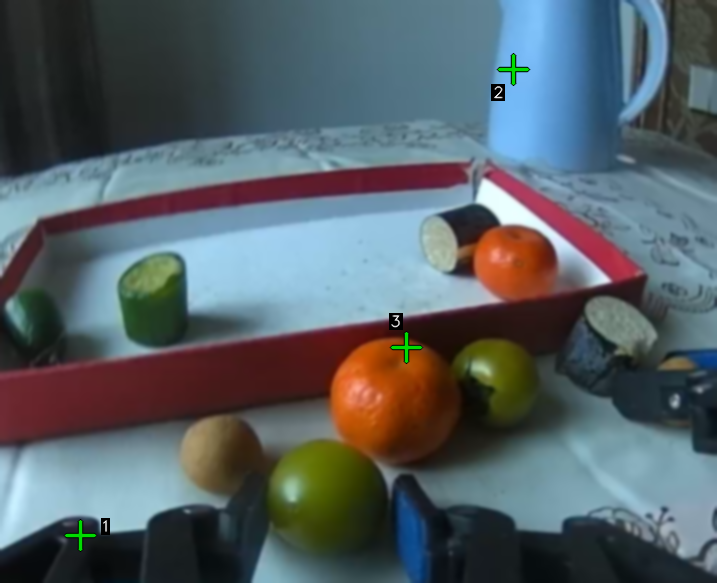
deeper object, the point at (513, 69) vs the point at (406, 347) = point at (513, 69)
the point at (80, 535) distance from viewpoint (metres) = 0.081
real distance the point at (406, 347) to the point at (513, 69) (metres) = 0.474
